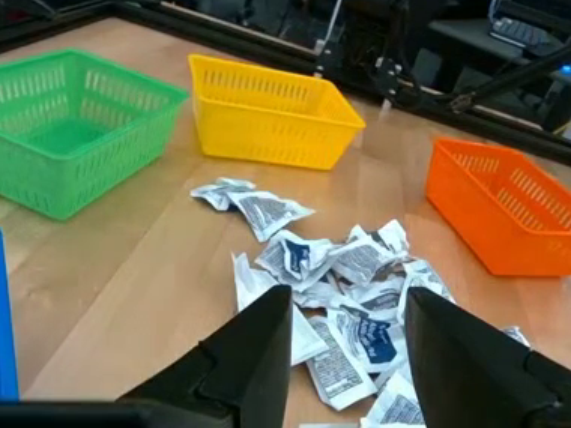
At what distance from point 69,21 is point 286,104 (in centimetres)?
30.5

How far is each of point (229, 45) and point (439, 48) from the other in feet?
2.73

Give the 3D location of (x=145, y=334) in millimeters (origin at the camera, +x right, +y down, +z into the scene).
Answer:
(-72, 62, 251)

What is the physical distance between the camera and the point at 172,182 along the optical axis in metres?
0.38

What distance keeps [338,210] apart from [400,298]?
0.12 metres

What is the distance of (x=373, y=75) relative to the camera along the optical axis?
26.92 inches

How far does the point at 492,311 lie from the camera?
35.3 cm

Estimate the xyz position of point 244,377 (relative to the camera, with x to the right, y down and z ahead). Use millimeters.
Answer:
(-6, 22, 66)

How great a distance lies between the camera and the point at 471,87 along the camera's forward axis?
690 millimetres

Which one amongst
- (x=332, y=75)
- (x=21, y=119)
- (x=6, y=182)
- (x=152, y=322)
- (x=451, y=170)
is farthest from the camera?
(x=332, y=75)

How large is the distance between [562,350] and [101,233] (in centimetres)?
32.6

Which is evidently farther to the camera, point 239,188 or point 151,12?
point 151,12

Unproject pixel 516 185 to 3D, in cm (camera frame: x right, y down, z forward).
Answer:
(23.7, -2.9, 49.3)

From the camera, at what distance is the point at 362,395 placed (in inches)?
9.49

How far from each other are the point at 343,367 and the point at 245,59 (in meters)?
0.56

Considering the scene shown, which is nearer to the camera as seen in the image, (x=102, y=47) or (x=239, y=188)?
(x=239, y=188)

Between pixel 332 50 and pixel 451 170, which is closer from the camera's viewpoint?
pixel 451 170

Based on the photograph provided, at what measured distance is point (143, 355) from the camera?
0.788ft

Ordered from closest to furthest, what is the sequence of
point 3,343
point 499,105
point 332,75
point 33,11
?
point 3,343
point 33,11
point 332,75
point 499,105

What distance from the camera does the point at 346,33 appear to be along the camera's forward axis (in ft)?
2.25

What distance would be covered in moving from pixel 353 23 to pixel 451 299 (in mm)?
465

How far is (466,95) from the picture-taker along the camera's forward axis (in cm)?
68.5

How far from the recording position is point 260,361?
72 mm
